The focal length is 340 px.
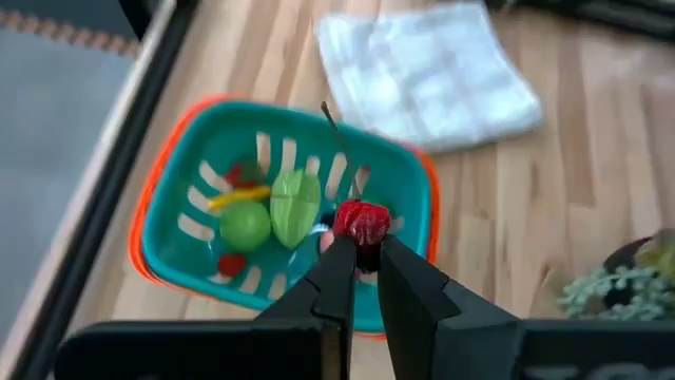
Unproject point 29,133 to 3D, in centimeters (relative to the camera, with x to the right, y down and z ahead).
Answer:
(-112.5, -21.7, 122.4)

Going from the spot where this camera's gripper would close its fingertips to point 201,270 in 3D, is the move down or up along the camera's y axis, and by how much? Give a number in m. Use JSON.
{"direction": "down", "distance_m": 0.051}

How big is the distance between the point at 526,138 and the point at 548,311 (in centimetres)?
21.5

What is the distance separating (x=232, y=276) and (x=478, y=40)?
1.388ft

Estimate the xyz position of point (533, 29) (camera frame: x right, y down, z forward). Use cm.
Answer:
(29.2, -24.8, 51.1)

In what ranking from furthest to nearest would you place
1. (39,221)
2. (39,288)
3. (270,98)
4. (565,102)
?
(39,221) > (565,102) > (270,98) > (39,288)

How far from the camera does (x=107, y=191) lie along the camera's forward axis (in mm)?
339

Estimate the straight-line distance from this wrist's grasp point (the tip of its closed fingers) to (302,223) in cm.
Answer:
22.7

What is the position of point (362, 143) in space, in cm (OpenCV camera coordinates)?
(2.0, -4.5, 30.4)

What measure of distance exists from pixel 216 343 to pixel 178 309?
0.337 m

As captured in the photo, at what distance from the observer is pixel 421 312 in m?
0.065

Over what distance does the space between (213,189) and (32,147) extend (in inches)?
51.54

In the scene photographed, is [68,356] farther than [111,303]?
No

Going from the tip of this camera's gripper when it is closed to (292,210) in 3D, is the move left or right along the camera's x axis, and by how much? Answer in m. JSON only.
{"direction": "left", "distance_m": 0.055}

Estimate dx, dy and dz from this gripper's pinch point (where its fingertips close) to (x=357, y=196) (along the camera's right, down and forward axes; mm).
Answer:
(9, -15, 267)

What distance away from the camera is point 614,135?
465mm

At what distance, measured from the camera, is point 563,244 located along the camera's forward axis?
402mm

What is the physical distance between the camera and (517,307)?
37.1cm

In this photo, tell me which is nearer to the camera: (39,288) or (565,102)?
(39,288)

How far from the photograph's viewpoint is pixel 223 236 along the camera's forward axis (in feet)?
1.062

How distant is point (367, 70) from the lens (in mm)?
417

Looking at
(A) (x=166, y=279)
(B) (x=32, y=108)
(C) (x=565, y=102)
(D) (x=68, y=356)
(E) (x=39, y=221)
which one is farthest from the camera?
(B) (x=32, y=108)

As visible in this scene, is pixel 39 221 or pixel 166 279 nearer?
pixel 166 279

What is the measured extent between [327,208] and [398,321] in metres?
0.289

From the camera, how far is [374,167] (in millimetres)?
332

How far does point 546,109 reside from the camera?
1.525ft

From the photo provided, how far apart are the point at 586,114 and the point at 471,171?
0.683 feet
